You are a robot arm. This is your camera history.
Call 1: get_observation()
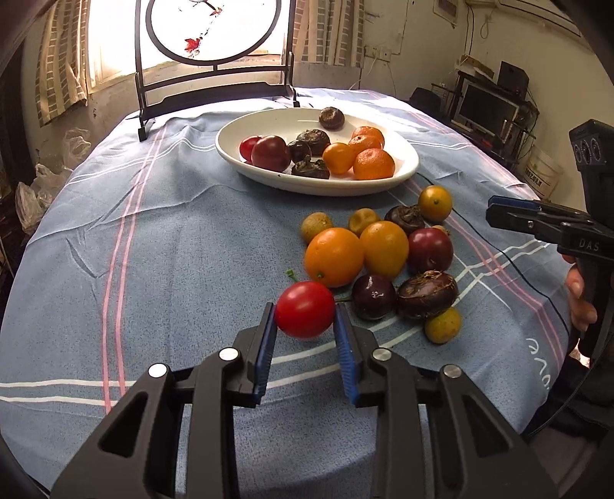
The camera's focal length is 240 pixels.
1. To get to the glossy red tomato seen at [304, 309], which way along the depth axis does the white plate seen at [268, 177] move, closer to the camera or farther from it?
closer
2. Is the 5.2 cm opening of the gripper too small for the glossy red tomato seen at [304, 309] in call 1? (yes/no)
No
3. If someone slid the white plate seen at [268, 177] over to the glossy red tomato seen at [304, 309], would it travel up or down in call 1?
down
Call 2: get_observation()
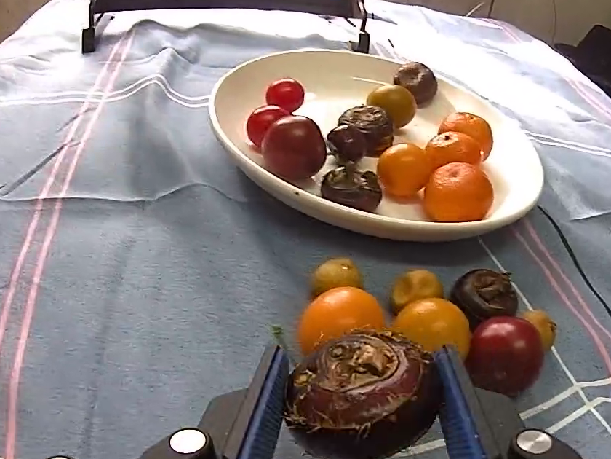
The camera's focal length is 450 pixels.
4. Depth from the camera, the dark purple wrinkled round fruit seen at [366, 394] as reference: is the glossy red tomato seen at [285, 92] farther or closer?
farther
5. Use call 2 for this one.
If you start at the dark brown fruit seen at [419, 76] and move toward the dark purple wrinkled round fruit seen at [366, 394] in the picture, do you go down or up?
down
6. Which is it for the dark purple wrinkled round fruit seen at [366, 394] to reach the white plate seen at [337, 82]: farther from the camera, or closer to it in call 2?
farther
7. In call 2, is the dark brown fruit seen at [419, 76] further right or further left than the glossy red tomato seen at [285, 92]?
right
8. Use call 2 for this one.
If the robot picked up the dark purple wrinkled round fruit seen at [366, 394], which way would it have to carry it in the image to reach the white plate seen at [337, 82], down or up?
up
